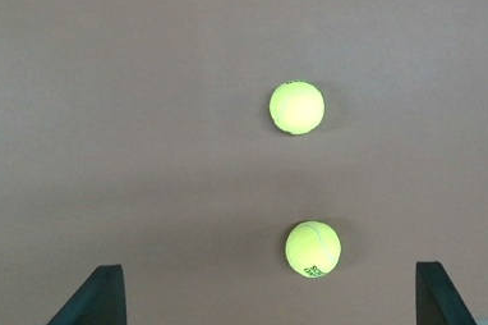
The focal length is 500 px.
Tell me the gap between the fingertips and the yellow tennis ball at pixel [313, 243]. Tell me briefly.
=> 0.443 m, roughly.
